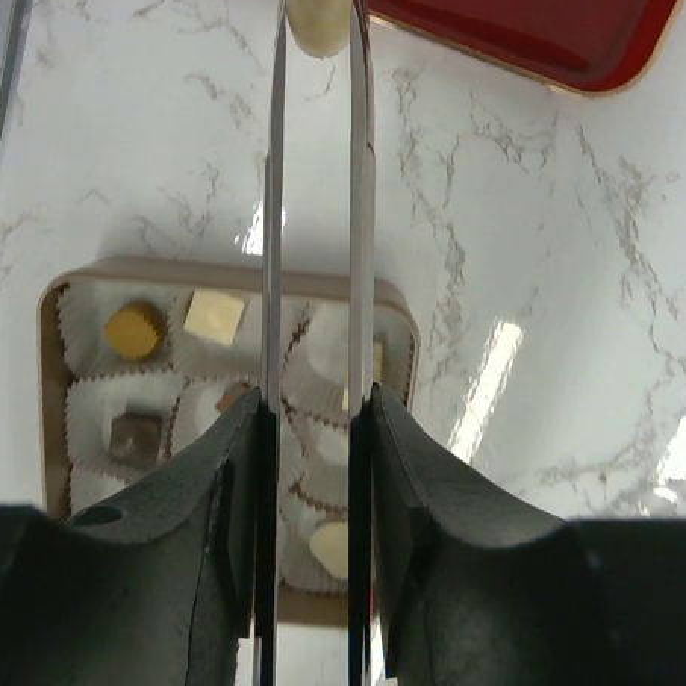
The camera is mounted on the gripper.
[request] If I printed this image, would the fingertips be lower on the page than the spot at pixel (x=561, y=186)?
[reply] Yes.
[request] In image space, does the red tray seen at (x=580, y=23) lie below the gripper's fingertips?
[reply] No.
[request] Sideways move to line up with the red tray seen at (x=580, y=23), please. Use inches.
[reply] 5.1 in to the right.
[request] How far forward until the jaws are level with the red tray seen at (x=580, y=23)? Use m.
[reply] Roughly 0.218 m.
